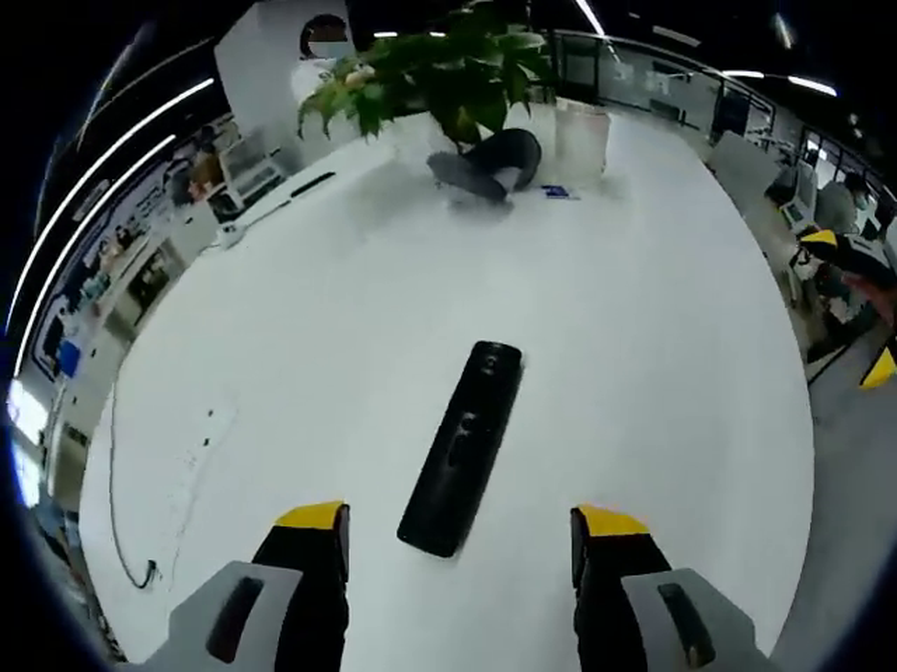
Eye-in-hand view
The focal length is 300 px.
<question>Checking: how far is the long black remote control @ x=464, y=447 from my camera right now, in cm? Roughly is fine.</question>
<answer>18</answer>
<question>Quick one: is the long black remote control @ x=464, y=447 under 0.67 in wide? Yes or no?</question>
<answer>No</answer>
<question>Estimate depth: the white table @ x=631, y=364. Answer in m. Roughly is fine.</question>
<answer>0.21</answer>
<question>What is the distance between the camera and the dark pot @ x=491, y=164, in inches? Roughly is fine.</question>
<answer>14</answer>
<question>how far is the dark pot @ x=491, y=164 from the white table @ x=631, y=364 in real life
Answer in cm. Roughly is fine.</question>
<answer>33</answer>
